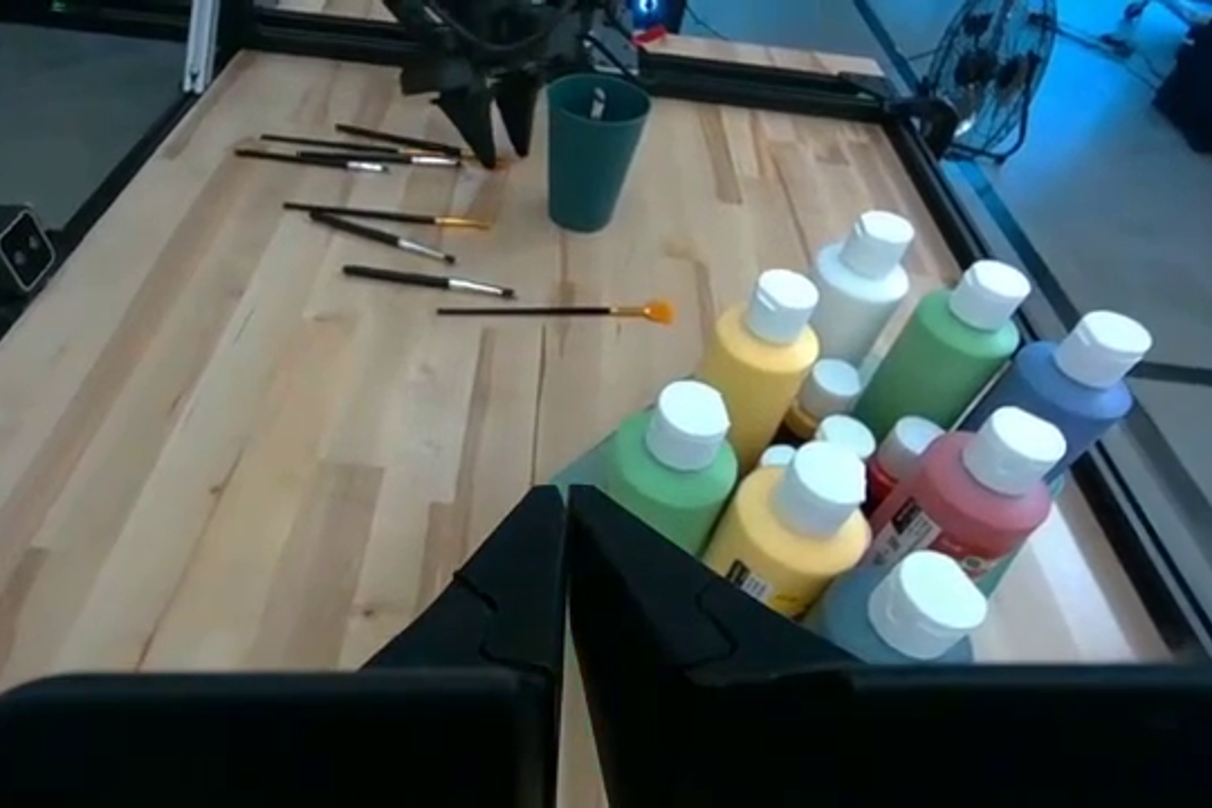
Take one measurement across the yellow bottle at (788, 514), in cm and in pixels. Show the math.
Real span ≈ 4.8 cm
Opposite edges: (741, 484), (857, 560)
Apparent span = √((857 - 741)² + (560 - 484)²) = 139 px
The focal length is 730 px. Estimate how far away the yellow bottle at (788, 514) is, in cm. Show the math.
Distance = focal length · real span / apparent span = 730 · 4.8 / 139 = 25.2 cm
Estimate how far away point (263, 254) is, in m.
0.562
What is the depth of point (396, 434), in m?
0.456
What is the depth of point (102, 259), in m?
0.542
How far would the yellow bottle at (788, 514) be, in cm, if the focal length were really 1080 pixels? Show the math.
Distance = focal length · real span / apparent span = 1080 · 4.8 / 139 = 37.3 cm
